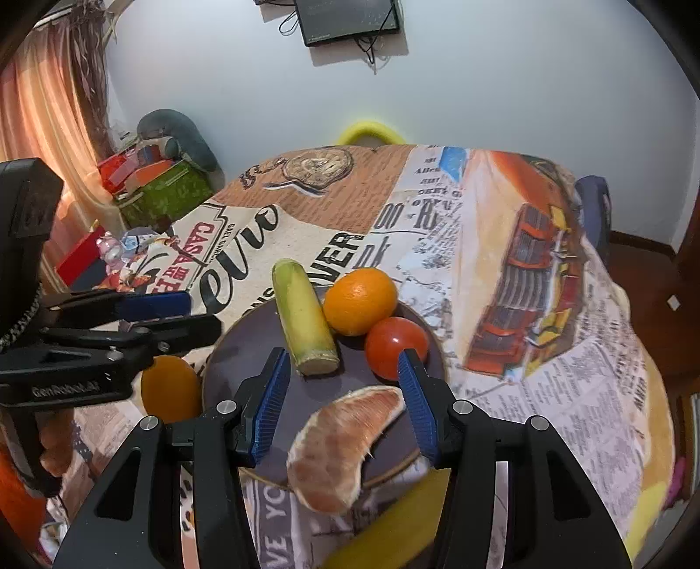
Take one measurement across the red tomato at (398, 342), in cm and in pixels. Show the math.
Physical size: about 4.6 cm
Endpoints: (368, 364), (421, 327)
Apparent size = sqrt((421 - 368)^2 + (364 - 327)^2) = 65 px
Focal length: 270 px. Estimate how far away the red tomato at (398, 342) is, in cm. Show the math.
Distance = focal length * physical size / apparent size = 270 * 4.6 / 65 = 19.1 cm
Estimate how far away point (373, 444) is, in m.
0.160
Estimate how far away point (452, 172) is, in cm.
36.6
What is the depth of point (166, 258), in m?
0.357
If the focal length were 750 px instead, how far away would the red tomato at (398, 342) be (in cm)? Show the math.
Distance = focal length * physical size / apparent size = 750 * 4.6 / 65 = 53.1 cm
